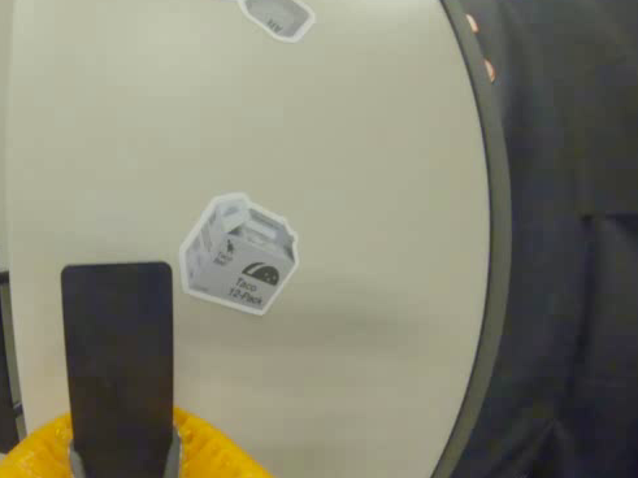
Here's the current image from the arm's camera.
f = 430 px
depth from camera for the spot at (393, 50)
0.168 m.
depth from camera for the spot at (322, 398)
0.161 m.
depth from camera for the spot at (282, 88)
0.148 m.
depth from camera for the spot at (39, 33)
0.115 m.
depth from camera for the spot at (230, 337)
0.147 m.
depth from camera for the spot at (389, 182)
0.166 m.
